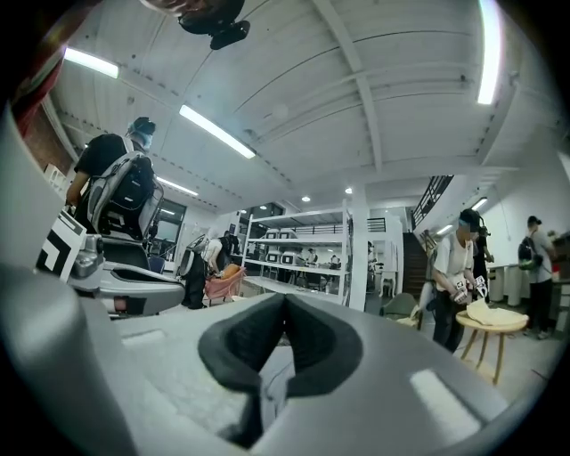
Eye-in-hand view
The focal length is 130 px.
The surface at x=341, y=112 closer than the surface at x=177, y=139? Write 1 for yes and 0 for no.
1
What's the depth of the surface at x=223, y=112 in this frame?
4.6 feet.
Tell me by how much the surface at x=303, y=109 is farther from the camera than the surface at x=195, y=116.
0.8 feet.
